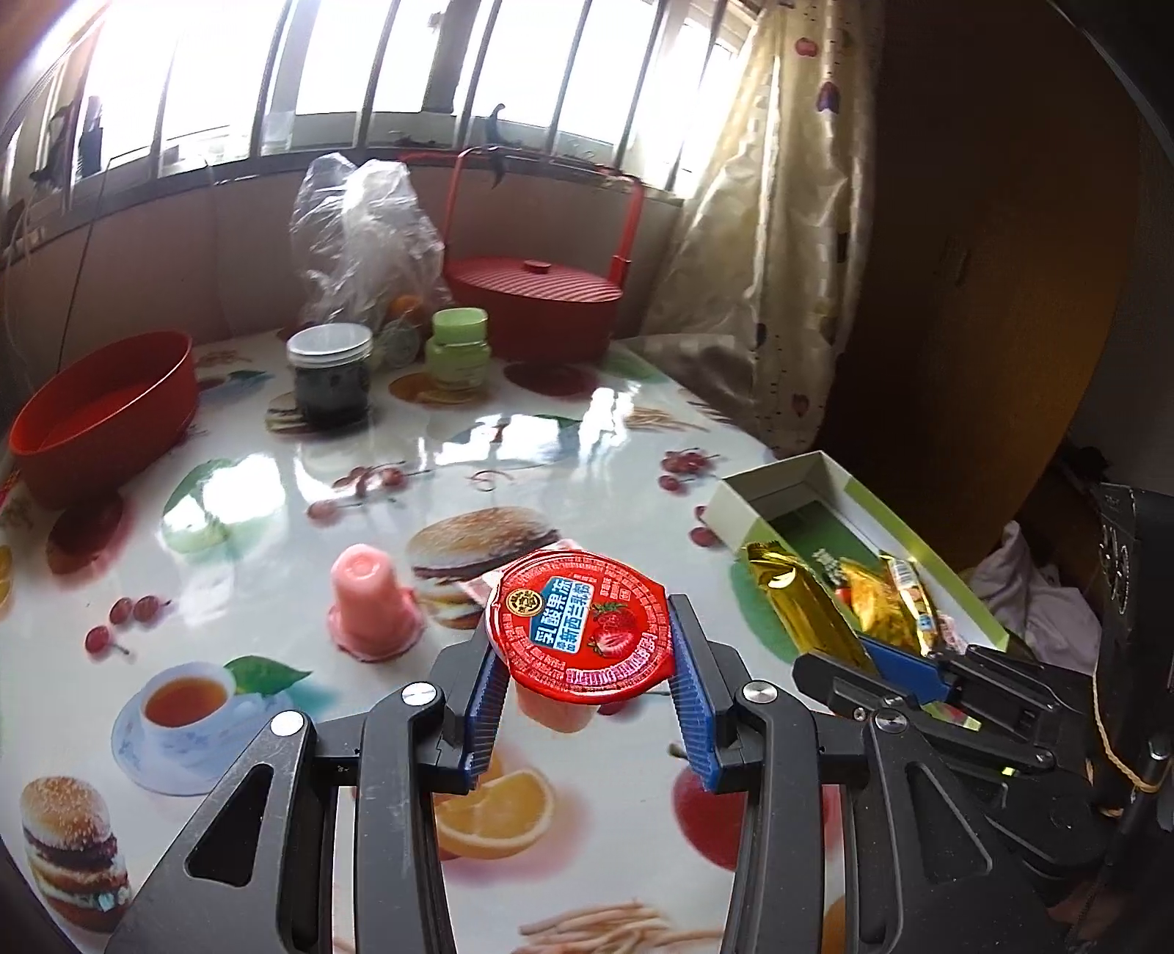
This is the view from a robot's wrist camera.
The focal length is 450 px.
A curtain drawn sideways across the camera's view hides the strawberry jelly cup at (577, 624) sooner than the small pink snack at (376, 621). Was it drawn from the right or left?
right
Turn this picture through a half turn: is the small pink snack at (376, 621) then on the left or right of it?
right
If arms enter from the left and right edges of the photo and the nearer arm always does the grasp, should the right arm take the plastic bag at (368, 253)?
no
